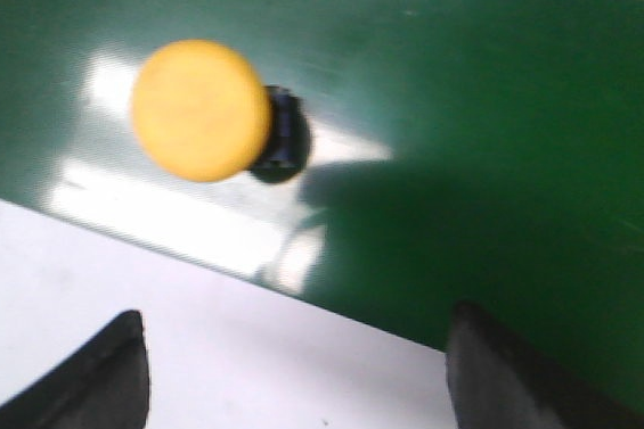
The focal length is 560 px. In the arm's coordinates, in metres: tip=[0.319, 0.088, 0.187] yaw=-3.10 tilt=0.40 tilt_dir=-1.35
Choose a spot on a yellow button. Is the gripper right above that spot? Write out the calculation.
Yellow button: pixel (200, 96)
Spot straight below the gripper: (326, 286)
Offset right in the image: about -0.028 m
Offset up in the image: about 0.059 m
Image right, in the arm's axes = (cos(yaw), sin(yaw)) = (cos(-3.10), sin(-3.10)) = (-0.999, -0.042)
Image up, in the arm's axes = (-sin(yaw), cos(yaw)) = (0.042, -0.999)
Move = offset right * image right + offset up * image up = -0.028 * (-0.999, -0.042) + 0.059 * (0.042, -0.999) = (0.030, -0.058) m
Goal = tip + move = (0.319, 0.088) + (0.030, -0.058) = (0.349, 0.030) m
Length of the move = sqrt(0.030^2 + (-0.058)^2) = 0.065 m
Lined up (within 0.02 m)? 0.065 >= 0.02, so no
